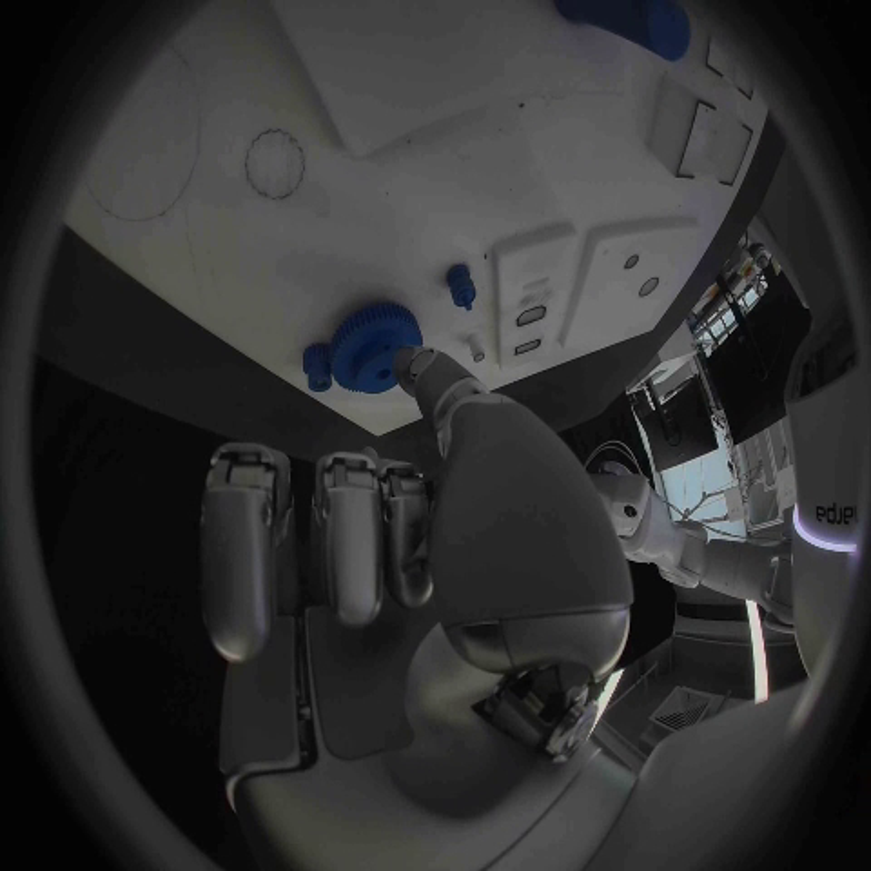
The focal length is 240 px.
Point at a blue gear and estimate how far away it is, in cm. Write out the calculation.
Position in the image: (363, 345)
Opposite edges: (346, 388), (398, 307)
Span in the image = √((398 - 346)² + (388 - 307)²) = 96 px
True span ≈ 5.6 cm
Depth = focal length × true span / span in the image = 240 × 5.6 / 96 = 14.0 cm
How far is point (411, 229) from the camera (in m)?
0.10
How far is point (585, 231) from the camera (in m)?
0.11
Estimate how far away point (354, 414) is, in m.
0.24
